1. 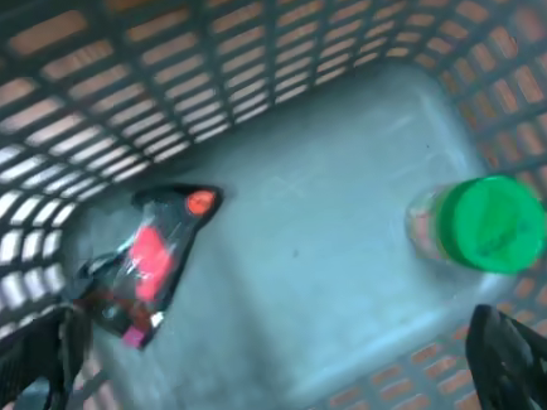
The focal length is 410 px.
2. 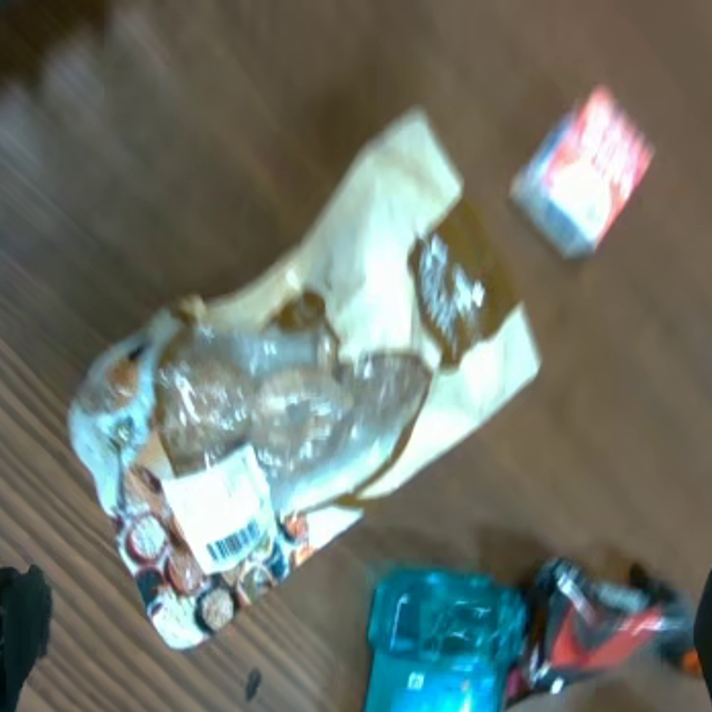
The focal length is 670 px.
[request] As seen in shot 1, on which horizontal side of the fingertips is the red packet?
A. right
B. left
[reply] B. left
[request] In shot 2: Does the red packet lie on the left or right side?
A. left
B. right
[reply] B. right
